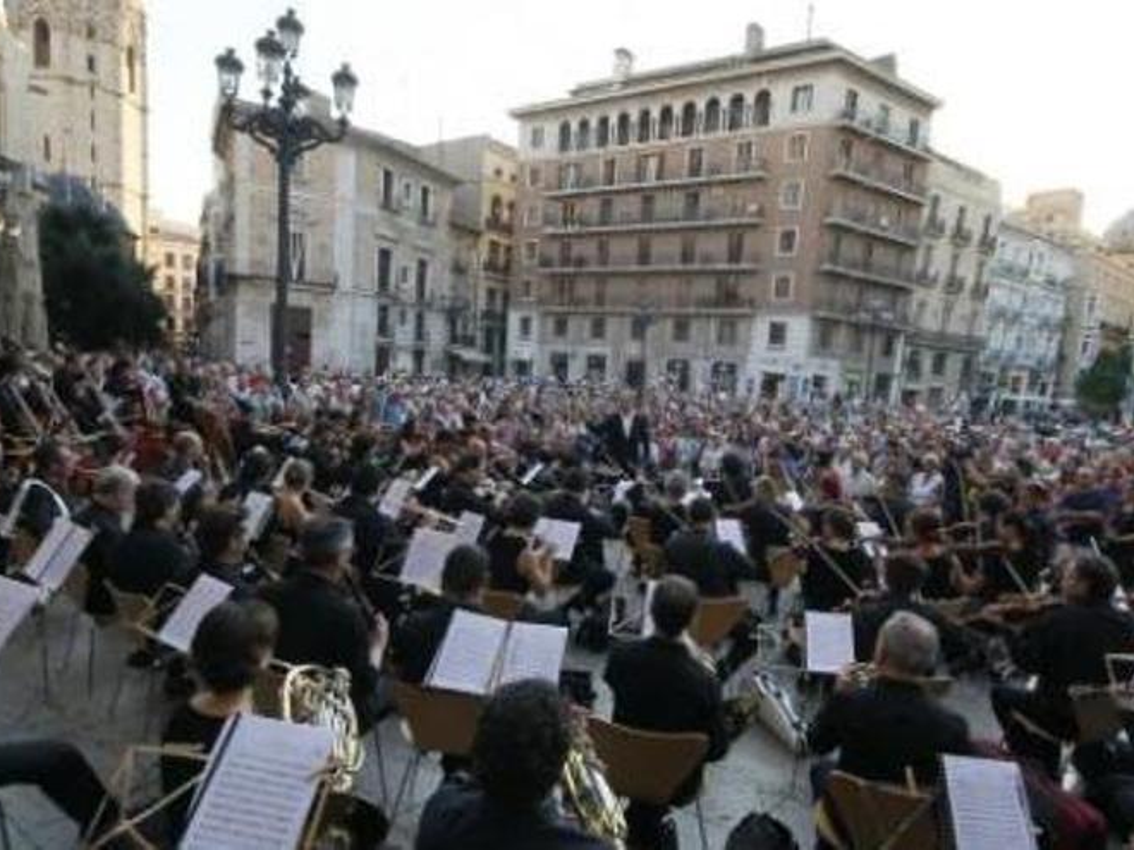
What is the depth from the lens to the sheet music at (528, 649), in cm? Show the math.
Opposite edges: (503, 652), (565, 652)
Real size across the view ≈ 27.8 cm
Size in pixels = 565 − 503 = 62 px
Focal length ≈ 920 px
Depth = focal length × real size ÷ size in pixels = 920 × 27.8 ÷ 62 = 412.5 cm
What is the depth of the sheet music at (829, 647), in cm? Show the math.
Opposite edges: (829, 612), (829, 675)
Real size across the view ≈ 34.8 cm
Size in pixels = 675 − 612 = 63 px
Depth = focal length × real size ÷ size in pixels = 920 × 34.8 ÷ 63 = 508.2 cm
